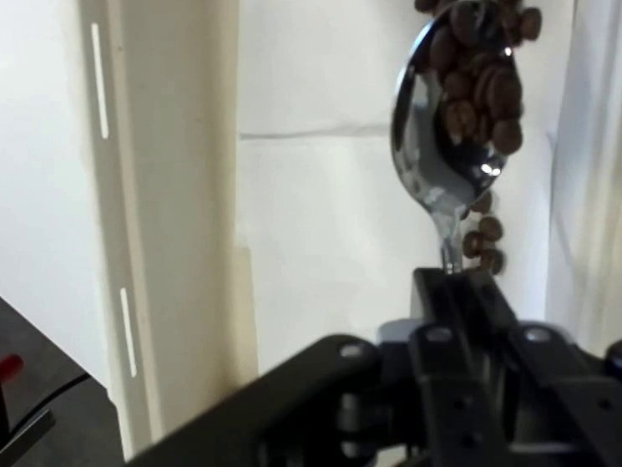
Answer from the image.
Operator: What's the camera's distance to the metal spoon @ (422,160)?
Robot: Depth: 16.3 centimetres.
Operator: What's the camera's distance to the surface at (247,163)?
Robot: Depth: 23.5 centimetres.
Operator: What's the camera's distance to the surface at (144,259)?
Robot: Depth: 22.9 centimetres.
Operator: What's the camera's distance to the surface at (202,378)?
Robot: Depth: 26.4 centimetres.
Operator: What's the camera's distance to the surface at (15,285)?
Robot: Depth: 28.3 centimetres.
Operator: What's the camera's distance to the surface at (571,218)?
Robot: Depth: 18.7 centimetres.
